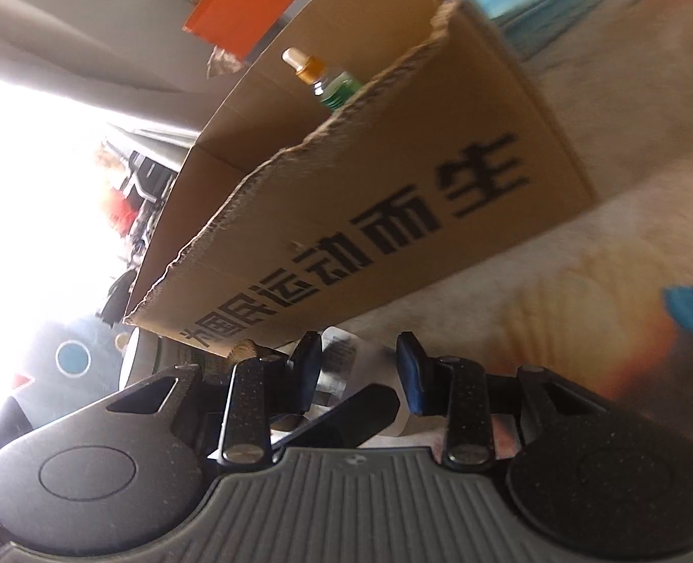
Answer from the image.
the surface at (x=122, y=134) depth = 127.3 centimeters
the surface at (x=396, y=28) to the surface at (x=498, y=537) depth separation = 22.5 centimeters
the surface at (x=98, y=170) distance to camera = 203.8 centimeters
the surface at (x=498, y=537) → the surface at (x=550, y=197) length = 13.3 centimeters
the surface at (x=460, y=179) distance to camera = 13.0 centimeters
